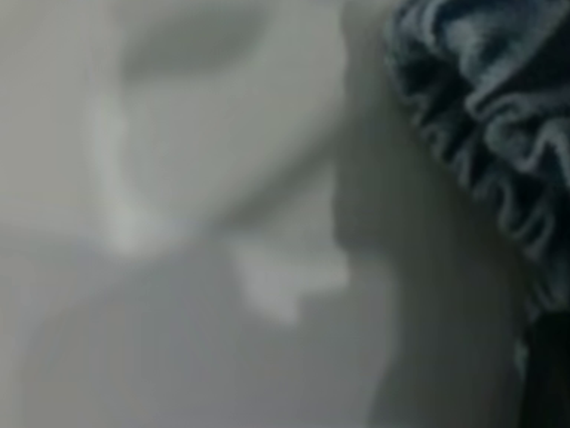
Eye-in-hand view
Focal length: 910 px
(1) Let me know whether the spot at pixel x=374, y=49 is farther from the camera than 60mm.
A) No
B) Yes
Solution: B)
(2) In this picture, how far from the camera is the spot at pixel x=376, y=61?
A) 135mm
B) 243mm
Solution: A)
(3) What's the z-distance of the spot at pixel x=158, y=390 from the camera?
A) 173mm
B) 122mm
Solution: B)
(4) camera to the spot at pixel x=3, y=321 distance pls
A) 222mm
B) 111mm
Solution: B)
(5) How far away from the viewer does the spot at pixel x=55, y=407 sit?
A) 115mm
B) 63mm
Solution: A)
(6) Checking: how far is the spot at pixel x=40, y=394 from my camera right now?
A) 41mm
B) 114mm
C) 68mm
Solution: B)
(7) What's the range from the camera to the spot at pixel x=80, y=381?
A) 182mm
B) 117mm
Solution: B)
